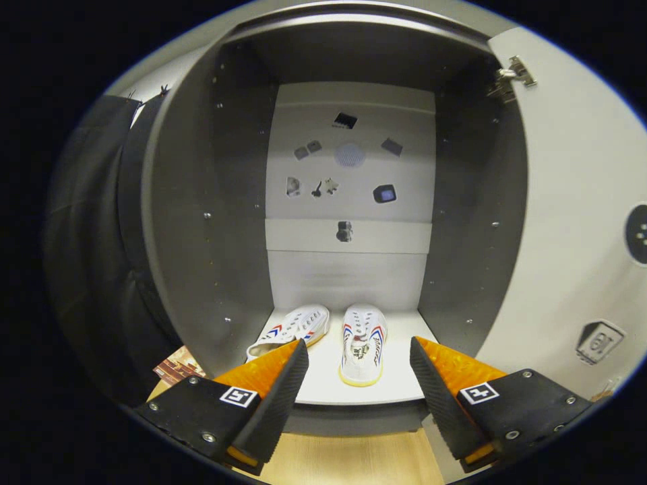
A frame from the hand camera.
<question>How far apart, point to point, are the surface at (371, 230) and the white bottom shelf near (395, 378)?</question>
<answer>12.5 inches</answer>
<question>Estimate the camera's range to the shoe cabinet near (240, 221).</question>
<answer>13.5 inches</answer>
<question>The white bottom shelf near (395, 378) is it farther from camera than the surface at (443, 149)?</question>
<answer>no</answer>
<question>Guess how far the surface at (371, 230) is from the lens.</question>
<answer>17.1 inches</answer>
